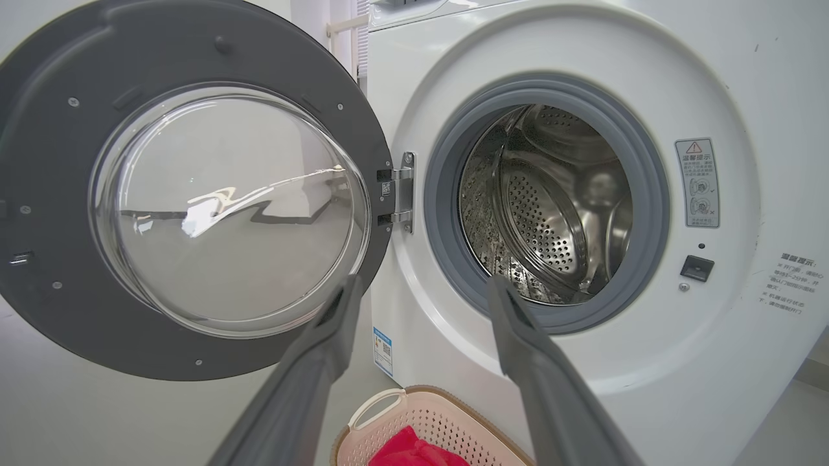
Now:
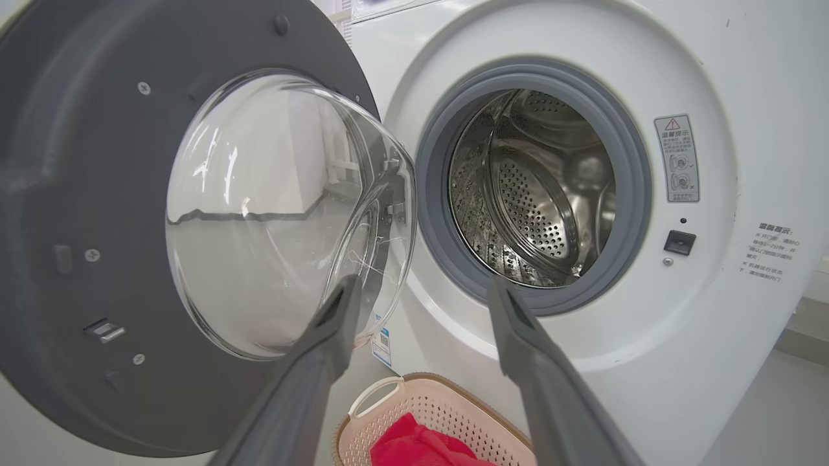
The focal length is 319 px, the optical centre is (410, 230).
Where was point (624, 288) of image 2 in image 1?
[636, 312]
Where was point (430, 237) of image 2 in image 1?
[437, 246]
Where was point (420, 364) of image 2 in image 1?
[422, 376]
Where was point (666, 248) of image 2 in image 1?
[682, 273]
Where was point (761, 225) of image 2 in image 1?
[784, 255]
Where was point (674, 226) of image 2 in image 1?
[692, 251]
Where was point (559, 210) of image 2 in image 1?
[568, 224]
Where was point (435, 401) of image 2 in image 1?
[436, 415]
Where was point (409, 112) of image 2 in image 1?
[423, 122]
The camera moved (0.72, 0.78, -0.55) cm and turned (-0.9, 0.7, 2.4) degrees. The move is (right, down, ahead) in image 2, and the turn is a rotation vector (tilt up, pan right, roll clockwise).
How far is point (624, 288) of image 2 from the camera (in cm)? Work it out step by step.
Same point in image 1: (636, 312)
Lens distortion: small
Corrected for the turn = (636, 312) rotated by (0.9, -0.7, -2.4) degrees = (632, 297)
Disparity in y = 297 − 288 = 9 px, too small to triangulate
Estimated depth ≈ 34.2 cm
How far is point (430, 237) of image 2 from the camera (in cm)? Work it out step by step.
Same point in image 1: (437, 246)
Lens distortion: small
Corrected for the turn = (437, 246) rotated by (0.9, -0.7, -2.4) degrees = (434, 240)
Disparity in x = 434 − 430 = 4 px, too small to triangulate
Estimated depth ≈ 52.7 cm
